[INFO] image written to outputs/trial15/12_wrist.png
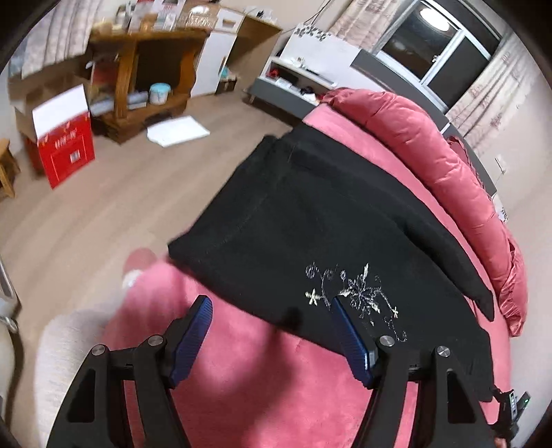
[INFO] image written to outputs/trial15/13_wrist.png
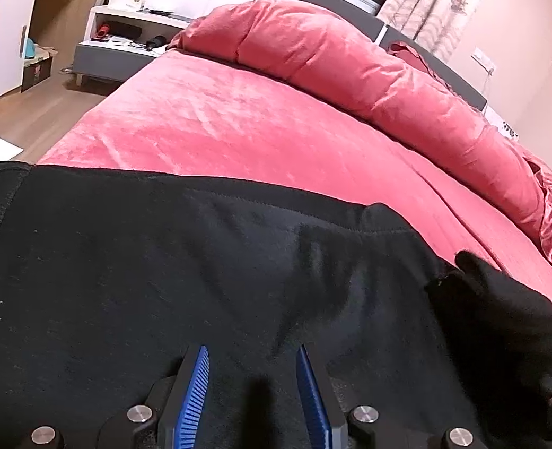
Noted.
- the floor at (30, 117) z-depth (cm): 101.2
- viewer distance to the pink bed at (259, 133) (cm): 37.6
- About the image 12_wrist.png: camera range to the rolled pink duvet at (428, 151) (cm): 50.1
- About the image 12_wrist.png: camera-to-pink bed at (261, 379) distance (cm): 12.3
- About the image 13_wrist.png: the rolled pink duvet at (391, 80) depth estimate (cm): 65.3
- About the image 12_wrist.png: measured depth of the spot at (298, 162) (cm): 26.3
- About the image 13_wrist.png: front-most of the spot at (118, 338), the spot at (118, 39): spot at (118, 338)
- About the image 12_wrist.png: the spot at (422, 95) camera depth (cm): 108.6
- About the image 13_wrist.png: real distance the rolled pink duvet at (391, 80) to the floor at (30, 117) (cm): 131.4
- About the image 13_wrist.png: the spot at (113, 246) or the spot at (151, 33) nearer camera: spot at (113, 246)
